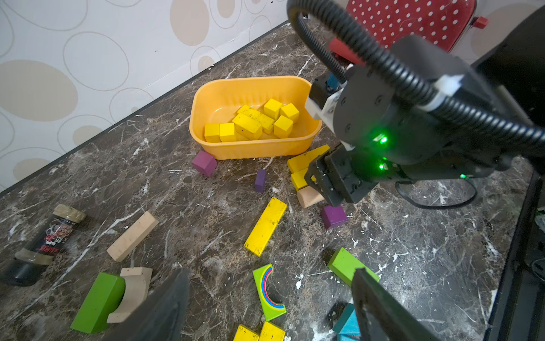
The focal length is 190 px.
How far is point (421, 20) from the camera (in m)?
0.385
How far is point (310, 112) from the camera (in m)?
0.264
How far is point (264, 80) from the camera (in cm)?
41.2
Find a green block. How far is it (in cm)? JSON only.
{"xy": [105, 296], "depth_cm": 25.3}
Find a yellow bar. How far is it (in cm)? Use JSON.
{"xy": [264, 229], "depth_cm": 31.0}
